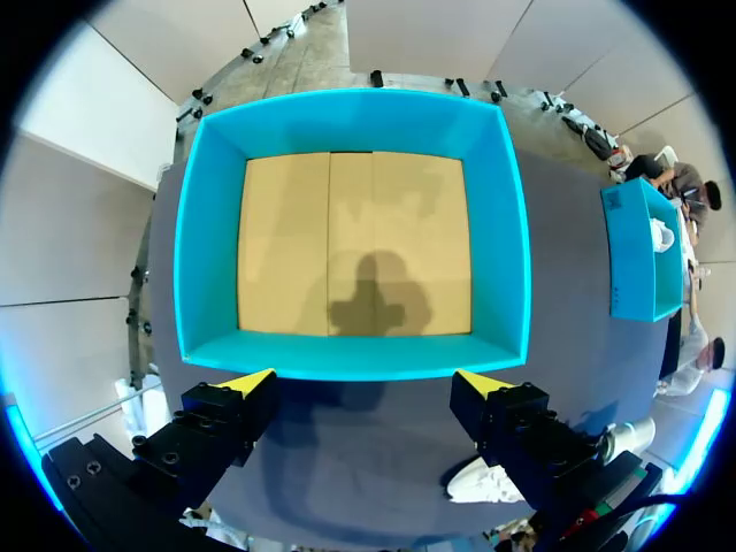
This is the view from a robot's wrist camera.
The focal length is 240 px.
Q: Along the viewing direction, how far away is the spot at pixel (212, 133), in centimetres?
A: 22.8 centimetres.
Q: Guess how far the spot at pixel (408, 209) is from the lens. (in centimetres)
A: 34.2 centimetres.
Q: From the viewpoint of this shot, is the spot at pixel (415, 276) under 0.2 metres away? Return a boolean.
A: False
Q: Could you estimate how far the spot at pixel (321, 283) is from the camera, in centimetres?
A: 34.1 centimetres.
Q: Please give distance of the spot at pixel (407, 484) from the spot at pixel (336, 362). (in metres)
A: 0.351 metres.
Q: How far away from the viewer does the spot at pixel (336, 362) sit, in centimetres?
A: 23.3 centimetres.
